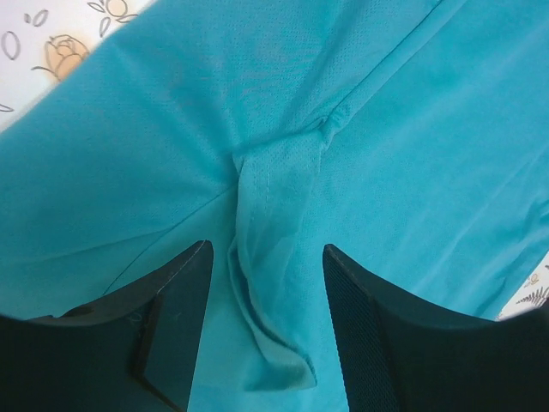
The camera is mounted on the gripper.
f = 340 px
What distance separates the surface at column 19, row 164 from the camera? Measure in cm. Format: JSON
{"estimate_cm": 13.5}
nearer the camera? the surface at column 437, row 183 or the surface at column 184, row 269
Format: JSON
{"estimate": "surface at column 184, row 269"}
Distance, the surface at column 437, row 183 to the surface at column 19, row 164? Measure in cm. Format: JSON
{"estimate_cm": 23.2}
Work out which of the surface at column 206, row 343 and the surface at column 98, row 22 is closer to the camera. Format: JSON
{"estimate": "surface at column 98, row 22"}
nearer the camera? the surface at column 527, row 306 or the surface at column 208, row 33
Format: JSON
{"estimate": "surface at column 208, row 33"}
